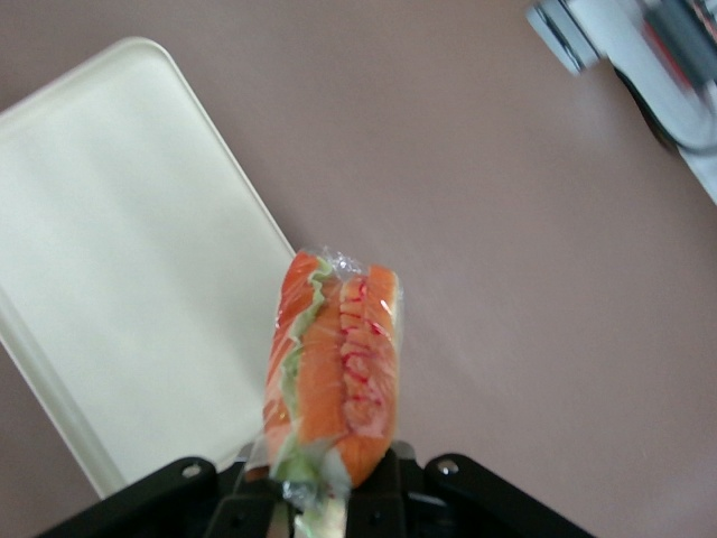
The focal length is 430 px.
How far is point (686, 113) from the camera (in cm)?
41.4
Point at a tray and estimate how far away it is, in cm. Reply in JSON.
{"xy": [113, 258], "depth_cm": 40.0}
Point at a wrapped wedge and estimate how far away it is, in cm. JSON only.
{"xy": [333, 364], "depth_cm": 13.5}
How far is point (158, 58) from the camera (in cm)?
40.6
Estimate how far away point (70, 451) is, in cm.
39.7
